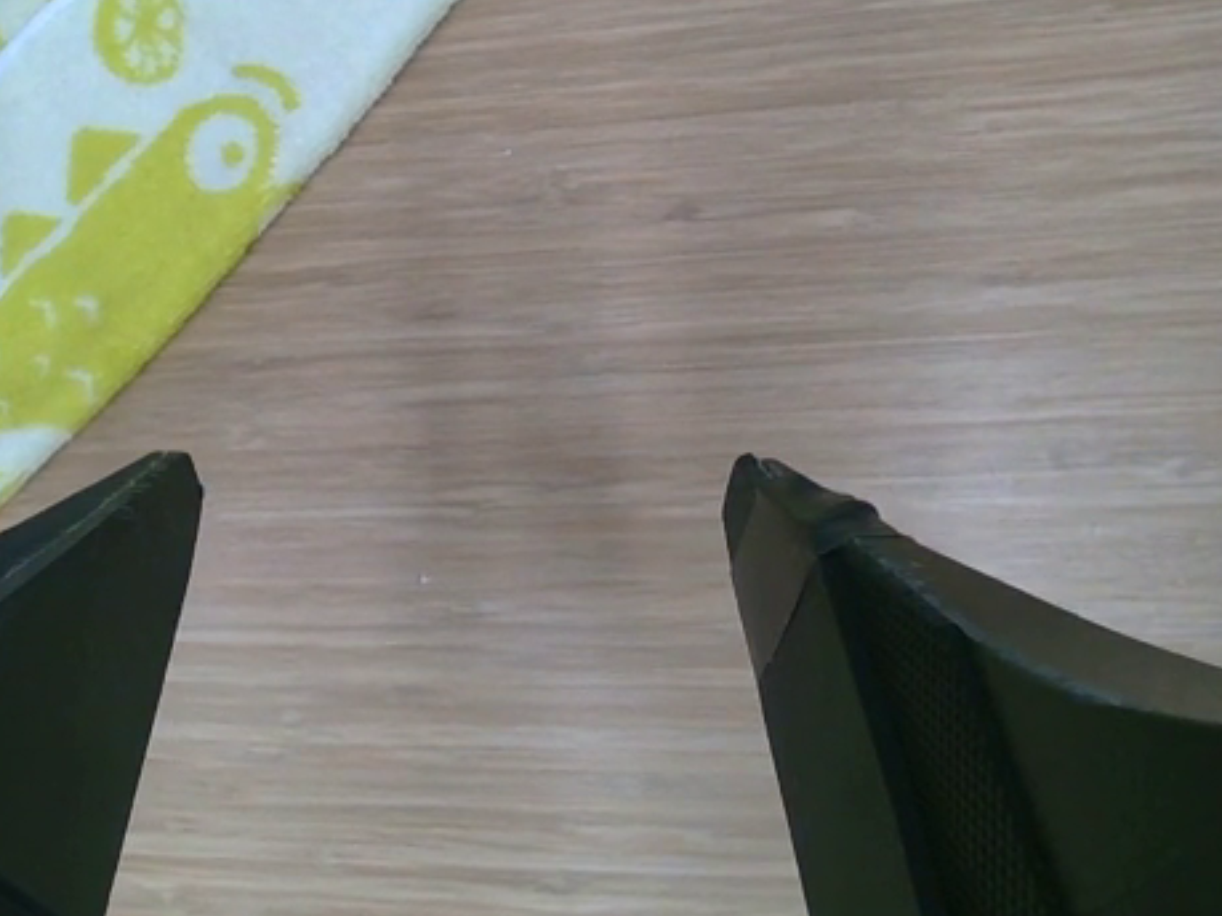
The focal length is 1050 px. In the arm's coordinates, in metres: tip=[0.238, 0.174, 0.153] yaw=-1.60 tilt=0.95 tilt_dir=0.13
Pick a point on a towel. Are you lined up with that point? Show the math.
Towel: at (1, 272)
Going straight down, the gripper lands at: (575, 460)
Offset right in the image ≈ -0.173 m
Offset up in the image ≈ 0.053 m
Image right, in the arm's axes = (cos(yaw), sin(yaw)) = (cos(-1.60), sin(-1.60)) = (-0.029, -1.000)
Image up, in the arm's axes = (-sin(yaw), cos(yaw)) = (1.000, -0.029)
Move = offset right * image right + offset up * image up = -0.173 * (-0.029, -1.000) + 0.053 * (1.000, -0.029) = (0.058, 0.171) m
New position = tip + move = (0.238, 0.174) + (0.058, 0.171) = (0.296, 0.345) m
Distance to move = sqrt(0.058^2 + 0.171^2) = 0.181 m
Lined up (within 0.02 m)? 0.181 >= 0.02, so no
